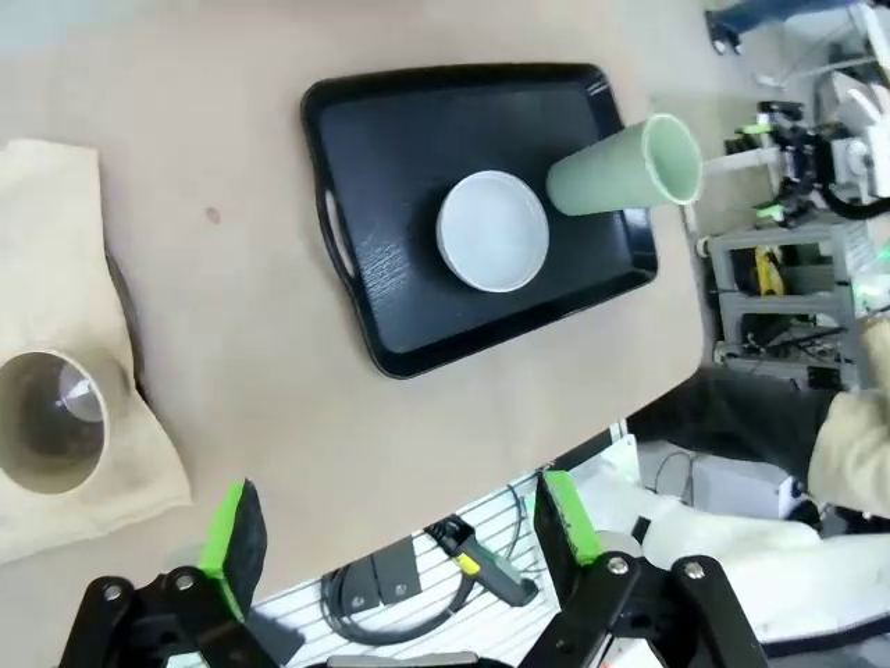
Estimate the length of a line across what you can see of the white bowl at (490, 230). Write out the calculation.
True span ≈ 11.5 cm
Opposite edges: (451, 189), (536, 274)
Apparent span = √((536 - 451)² + (274 - 189)²) = 120 px
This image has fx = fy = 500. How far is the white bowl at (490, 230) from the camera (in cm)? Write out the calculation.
Depth = focal length · true span / apparent span = 500 · 11.5 / 120 = 47.9 cm
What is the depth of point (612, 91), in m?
0.590
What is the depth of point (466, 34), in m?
0.497
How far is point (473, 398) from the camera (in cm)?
52.1
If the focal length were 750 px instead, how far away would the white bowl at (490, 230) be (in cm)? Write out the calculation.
Depth = focal length · true span / apparent span = 750 · 11.5 / 120 = 71.9 cm
